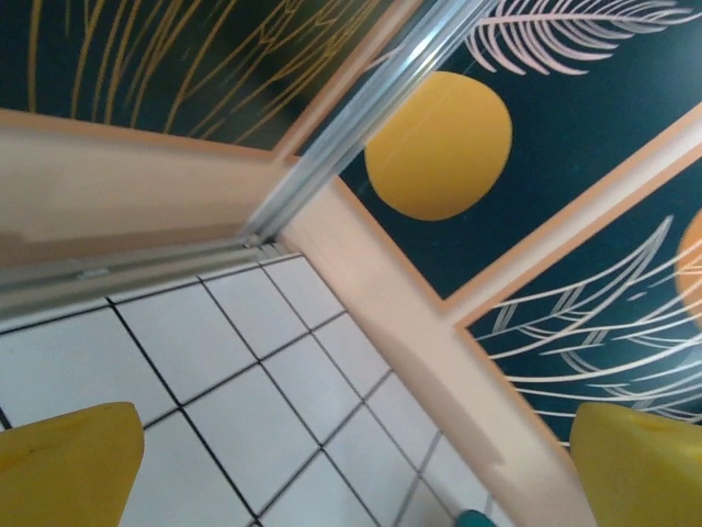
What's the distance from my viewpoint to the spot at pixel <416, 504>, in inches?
17.4 in from the camera.
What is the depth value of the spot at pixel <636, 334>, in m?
Depth: 0.464 m.
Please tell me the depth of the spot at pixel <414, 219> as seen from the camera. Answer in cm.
It's 54.7 cm away.
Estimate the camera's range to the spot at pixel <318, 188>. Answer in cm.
It's roughly 58.6 cm from the lens.
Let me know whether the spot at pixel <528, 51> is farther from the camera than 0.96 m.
No.
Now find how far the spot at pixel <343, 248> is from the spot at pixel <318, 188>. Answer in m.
It's about 0.088 m.
